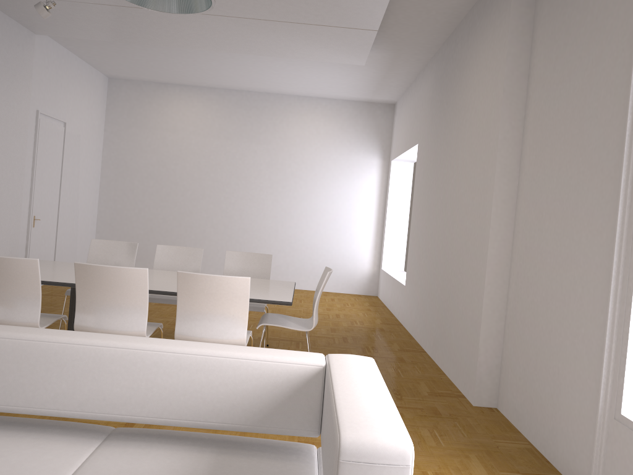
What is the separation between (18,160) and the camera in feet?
22.2

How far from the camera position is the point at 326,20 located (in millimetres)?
5516

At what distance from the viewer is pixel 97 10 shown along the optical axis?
229 inches

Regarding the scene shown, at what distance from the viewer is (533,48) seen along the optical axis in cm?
415

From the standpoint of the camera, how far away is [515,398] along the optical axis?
391 cm

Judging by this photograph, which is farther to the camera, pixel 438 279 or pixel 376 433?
pixel 438 279

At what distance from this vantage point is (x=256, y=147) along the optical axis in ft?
32.5

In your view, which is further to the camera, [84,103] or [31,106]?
[84,103]

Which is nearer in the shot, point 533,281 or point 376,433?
point 376,433

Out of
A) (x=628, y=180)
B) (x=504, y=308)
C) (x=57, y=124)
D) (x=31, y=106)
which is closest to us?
(x=628, y=180)

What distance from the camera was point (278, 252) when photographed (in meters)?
9.96

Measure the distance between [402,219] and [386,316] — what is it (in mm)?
2401

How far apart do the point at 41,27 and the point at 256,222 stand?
464cm

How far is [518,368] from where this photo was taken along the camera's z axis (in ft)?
12.8

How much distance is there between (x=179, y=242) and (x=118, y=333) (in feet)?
21.2

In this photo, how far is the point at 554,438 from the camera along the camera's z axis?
3290 mm

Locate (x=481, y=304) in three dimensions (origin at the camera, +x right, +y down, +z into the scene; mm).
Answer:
(1283, 612, 4269)

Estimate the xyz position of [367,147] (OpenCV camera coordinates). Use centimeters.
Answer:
(93, -142, 995)

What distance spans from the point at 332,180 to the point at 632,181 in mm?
7371

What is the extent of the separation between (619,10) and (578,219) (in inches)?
45.8

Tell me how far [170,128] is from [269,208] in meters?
2.29

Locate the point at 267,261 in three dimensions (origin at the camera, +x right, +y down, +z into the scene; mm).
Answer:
(-492, 364, 5556)

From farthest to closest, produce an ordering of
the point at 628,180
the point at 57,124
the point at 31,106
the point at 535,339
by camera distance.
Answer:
the point at 57,124
the point at 31,106
the point at 535,339
the point at 628,180
